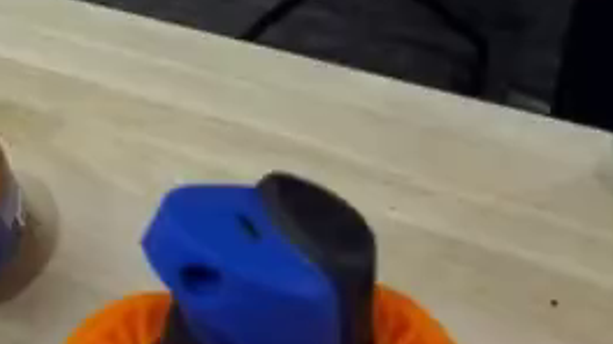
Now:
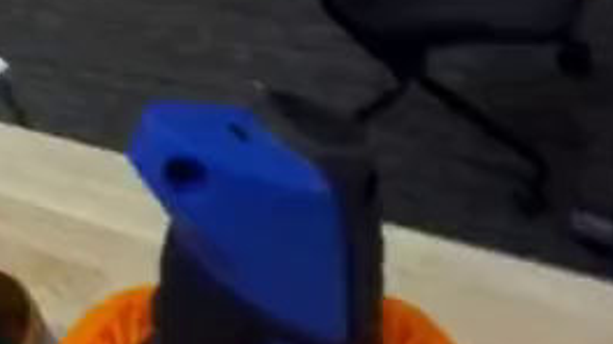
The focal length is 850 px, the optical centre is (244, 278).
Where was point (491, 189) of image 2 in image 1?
[431, 71]
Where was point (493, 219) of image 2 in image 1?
hidden
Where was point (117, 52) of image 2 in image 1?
out of view
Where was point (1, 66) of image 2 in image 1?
out of view
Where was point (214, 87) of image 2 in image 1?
out of view
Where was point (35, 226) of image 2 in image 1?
out of view
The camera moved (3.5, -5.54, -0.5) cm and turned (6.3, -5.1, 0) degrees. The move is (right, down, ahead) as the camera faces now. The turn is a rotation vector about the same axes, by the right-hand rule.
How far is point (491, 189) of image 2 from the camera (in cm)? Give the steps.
In image 1: (431, 71)
Lens distortion: small
Without the rotation = (431, 71) rotated by (-6.3, 5.1, 0) degrees = (507, 164)
Disparity in y = 164 - 189 = -25 px
Pixels from centre = 164 - 278 = -114 px
Depth = (focal length · move down - pixels from centre · move ahead) / disparity = (850 · (-5.54) - (-114) · (-0.5)) / (-25) = (-4709 - 57) / (-25) = -4766 / (-25) = 190.6 cm
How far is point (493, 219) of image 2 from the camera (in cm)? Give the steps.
In image 1: hidden, so can't triangulate
Depth by eye ≈ 182.4 cm
